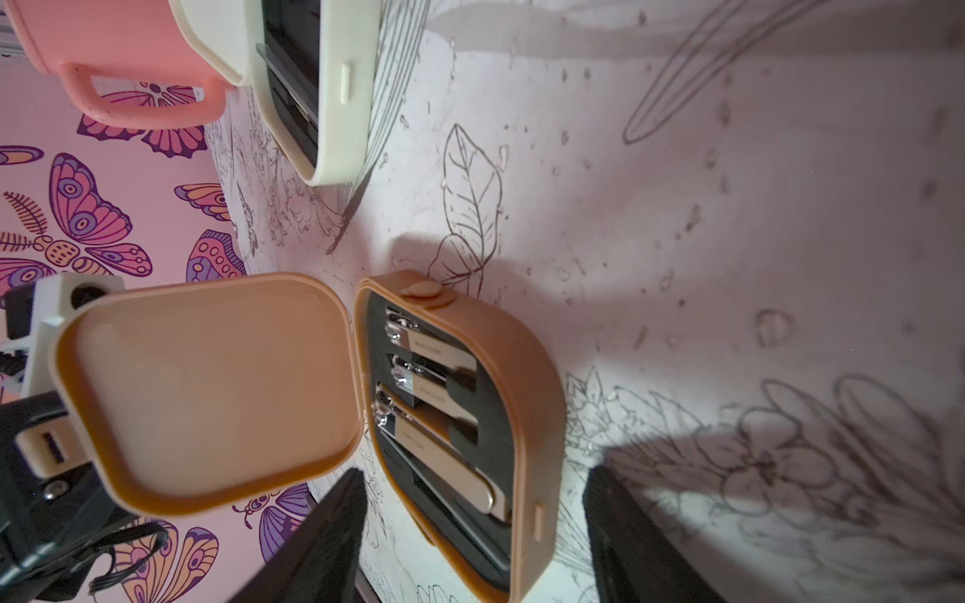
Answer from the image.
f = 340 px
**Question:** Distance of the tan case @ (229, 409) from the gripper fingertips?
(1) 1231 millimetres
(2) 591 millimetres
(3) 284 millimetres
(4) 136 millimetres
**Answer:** 4

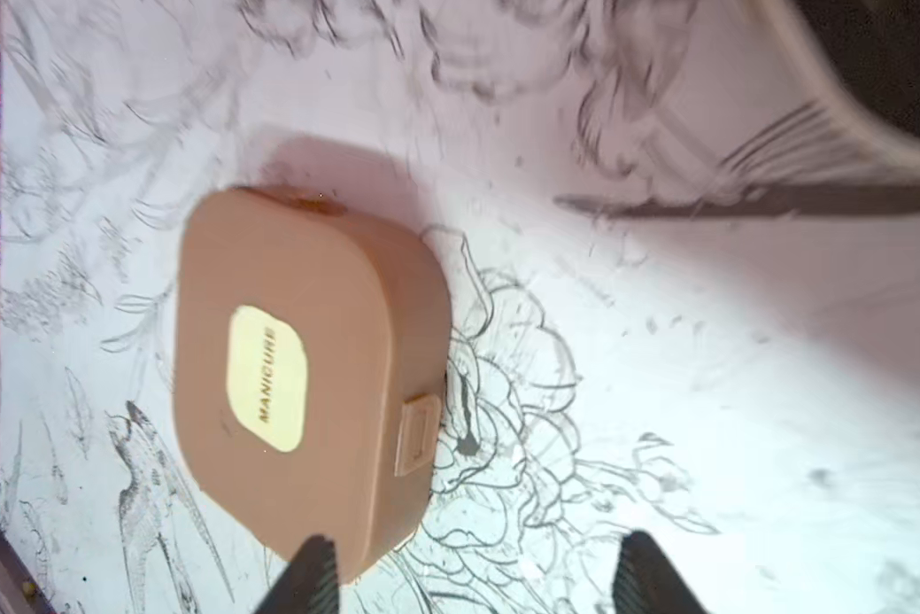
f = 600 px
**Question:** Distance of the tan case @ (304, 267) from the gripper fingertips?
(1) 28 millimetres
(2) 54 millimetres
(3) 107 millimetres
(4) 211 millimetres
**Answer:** 3

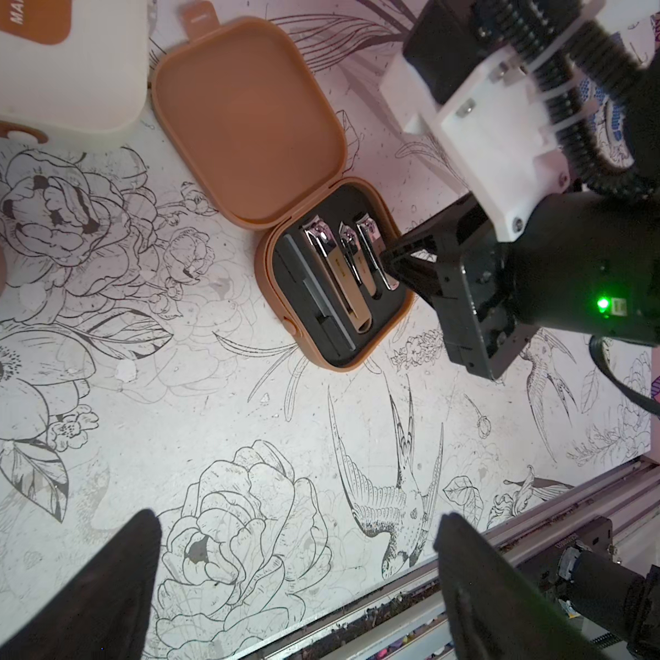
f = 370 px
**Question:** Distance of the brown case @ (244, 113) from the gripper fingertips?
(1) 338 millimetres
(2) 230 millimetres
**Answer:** 2

